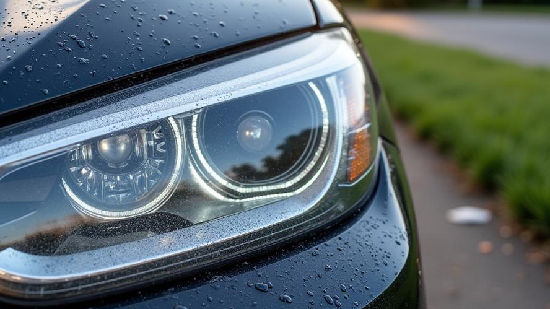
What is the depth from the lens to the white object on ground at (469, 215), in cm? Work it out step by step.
Opposite edges: (446, 215), (492, 215)
Actual size across the line of sight ~ 22.6 cm
Size in pixels = 492 - 446 = 46 px
Focal length ~ 710 px
Depth = focal length * actual size / size in pixels = 710 * 22.6 / 46 = 348.8 cm
